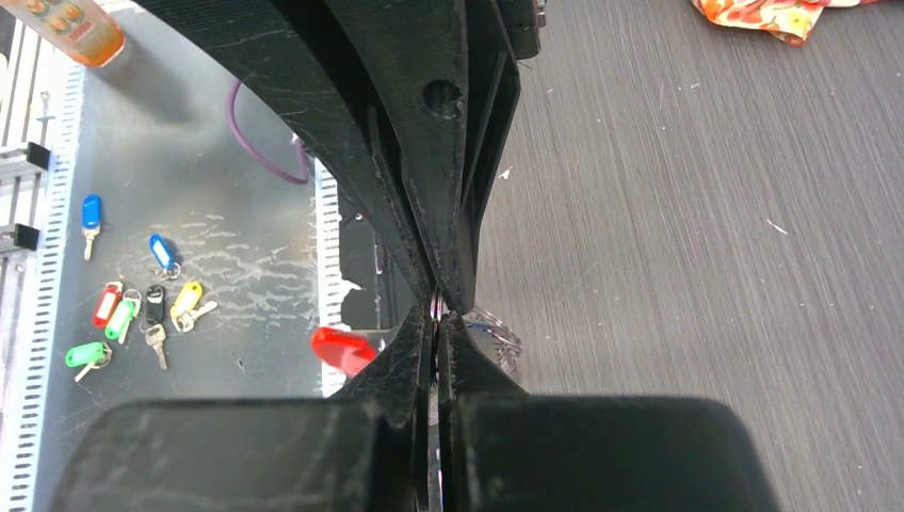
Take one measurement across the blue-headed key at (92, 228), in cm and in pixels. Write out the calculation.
Physical span ≈ 7.4 cm
Opposite edges: (92, 194), (92, 251)
Span in the image = 251 - 194 = 57 px
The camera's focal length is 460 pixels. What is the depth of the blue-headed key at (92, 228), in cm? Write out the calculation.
Distance from the camera = focal length × physical span / span in the image = 460 × 7.4 / 57 = 59.7 cm
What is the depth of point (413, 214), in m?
0.123
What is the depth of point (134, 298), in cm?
54.7
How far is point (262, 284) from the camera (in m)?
0.533
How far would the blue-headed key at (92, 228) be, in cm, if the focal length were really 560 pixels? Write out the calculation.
Distance from the camera = focal length × physical span / span in the image = 560 × 7.4 / 57 = 72.7 cm
